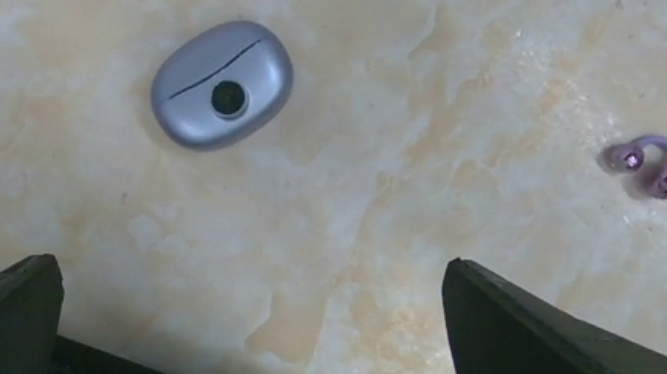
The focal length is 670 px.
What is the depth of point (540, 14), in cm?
29.4
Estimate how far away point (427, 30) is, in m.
0.299
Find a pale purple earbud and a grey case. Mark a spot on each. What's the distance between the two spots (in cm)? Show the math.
Pale purple earbud: pixel (624, 156), depth ≈ 28.2 cm
Grey case: pixel (223, 82), depth ≈ 28.0 cm
Gap in the image plane ≈ 17.3 cm
Depth gap = 28.2 − 28.0 = 0.2 cm
Straight-line distance = √(gap in the image plane² + depth gap²) = √(17.3² + 0.2²) = 17.3 cm
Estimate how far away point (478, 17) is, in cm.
29.7
